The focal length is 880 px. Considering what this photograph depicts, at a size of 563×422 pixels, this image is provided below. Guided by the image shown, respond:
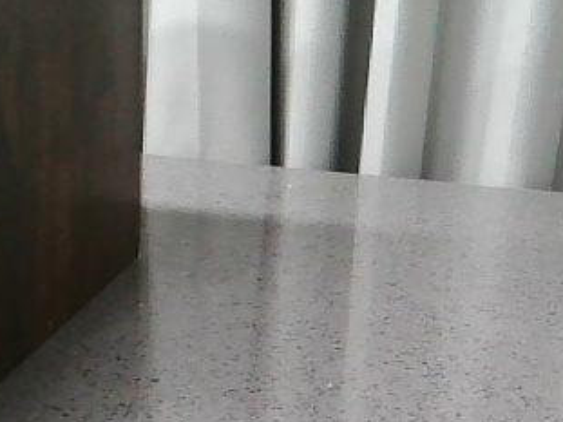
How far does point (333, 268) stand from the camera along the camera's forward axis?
0.523 m

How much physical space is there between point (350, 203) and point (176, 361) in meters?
0.295

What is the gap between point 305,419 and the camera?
1.140 ft

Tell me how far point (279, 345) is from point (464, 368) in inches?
3.41

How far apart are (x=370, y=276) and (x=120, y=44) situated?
187 mm

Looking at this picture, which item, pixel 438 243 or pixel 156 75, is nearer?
pixel 438 243

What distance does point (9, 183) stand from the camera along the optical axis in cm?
34.8

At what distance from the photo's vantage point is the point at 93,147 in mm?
430

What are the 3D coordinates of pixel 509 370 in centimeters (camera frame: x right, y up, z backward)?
(10.5, -7.3, -39.9)

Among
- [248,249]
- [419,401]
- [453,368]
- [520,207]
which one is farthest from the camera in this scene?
[520,207]

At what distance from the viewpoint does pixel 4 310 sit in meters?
0.358

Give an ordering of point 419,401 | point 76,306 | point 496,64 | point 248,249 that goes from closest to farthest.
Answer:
point 419,401 → point 76,306 → point 248,249 → point 496,64

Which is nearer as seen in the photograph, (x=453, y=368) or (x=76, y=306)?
(x=453, y=368)

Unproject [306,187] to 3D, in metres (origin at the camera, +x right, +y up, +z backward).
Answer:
(0.020, 0.018, -0.698)

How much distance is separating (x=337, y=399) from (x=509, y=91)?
43.7cm

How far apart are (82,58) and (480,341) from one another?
229 mm

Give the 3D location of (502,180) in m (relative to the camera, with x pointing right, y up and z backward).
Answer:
(0.188, 0.026, -0.748)

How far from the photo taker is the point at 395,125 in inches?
29.50

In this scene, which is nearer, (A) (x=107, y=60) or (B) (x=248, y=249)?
(A) (x=107, y=60)

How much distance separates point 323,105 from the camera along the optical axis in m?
0.759

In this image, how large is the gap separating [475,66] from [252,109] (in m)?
0.191

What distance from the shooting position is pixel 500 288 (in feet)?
1.652

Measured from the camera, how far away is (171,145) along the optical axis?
0.784 m
